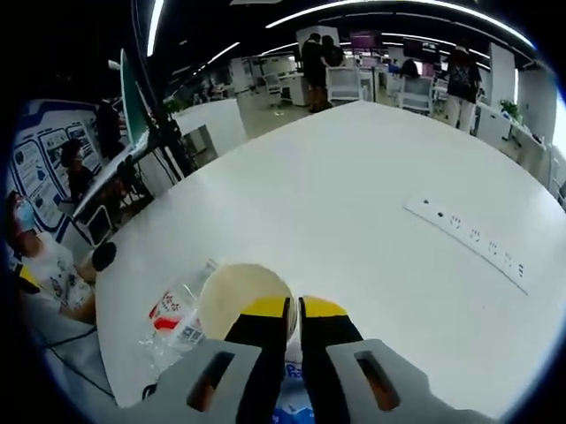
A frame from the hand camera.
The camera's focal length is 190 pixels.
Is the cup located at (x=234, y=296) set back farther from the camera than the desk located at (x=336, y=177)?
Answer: no
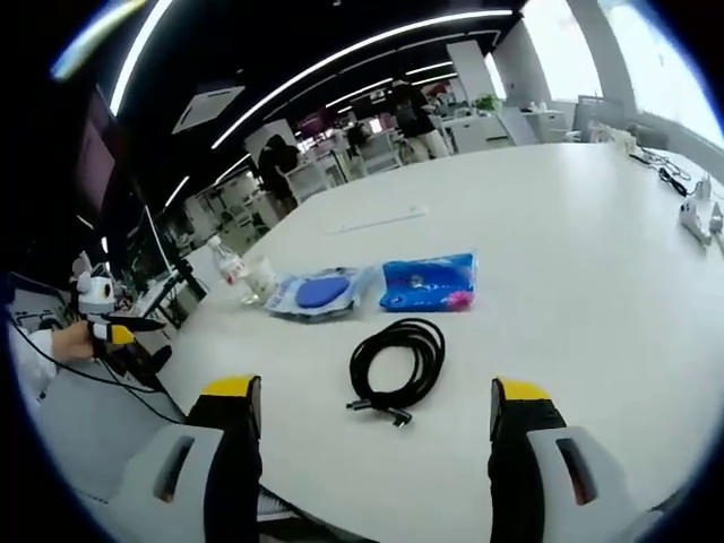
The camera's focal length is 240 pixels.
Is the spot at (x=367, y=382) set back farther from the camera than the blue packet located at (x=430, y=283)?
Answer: no
